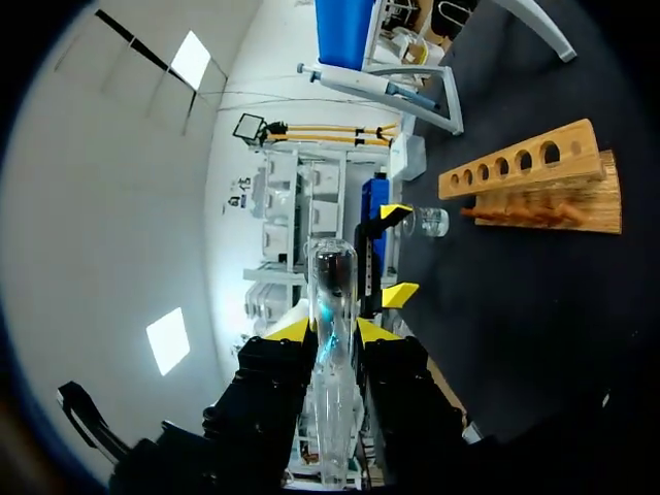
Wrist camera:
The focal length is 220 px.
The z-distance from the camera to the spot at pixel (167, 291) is 172 centimeters.
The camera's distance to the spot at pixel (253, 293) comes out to 198 centimeters.
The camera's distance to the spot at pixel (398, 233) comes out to 213 centimeters.
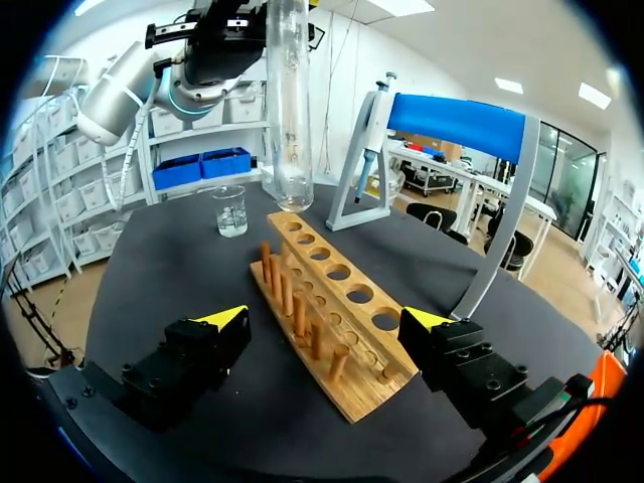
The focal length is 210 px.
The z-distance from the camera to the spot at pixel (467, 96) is 386 centimeters.
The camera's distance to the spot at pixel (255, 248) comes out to 35 centimeters.
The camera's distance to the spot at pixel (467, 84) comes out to 329 centimeters.
